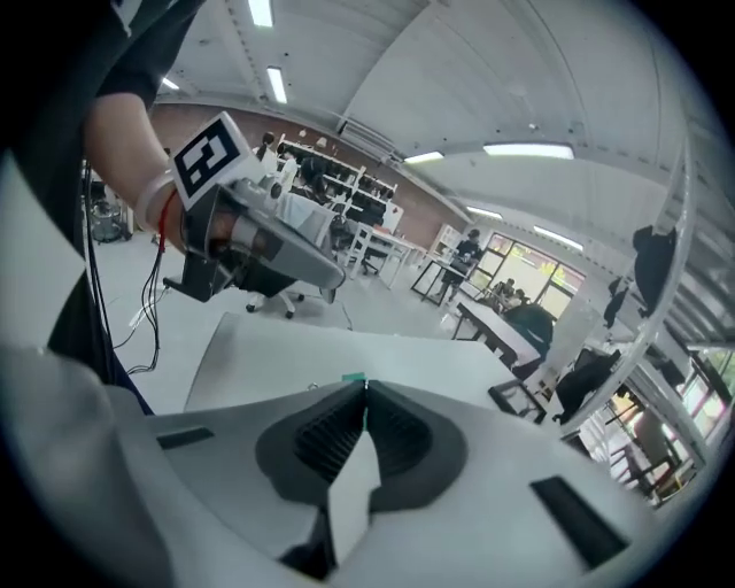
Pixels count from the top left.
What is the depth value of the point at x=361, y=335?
271 mm
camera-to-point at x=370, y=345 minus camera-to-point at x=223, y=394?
145 mm
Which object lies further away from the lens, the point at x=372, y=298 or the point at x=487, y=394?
The point at x=372, y=298
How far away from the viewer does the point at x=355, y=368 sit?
213 mm
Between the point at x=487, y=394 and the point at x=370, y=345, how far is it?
241 mm
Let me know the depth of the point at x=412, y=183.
4344 mm
